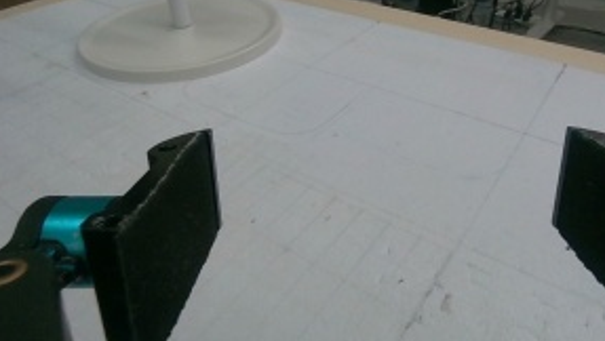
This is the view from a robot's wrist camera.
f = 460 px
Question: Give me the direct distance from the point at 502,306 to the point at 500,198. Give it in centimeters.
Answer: 7.8

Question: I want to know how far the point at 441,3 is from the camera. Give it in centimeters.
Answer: 176.1

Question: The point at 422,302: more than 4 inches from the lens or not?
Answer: Yes

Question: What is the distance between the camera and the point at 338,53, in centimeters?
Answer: 44.1

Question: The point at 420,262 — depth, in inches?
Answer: 9.6

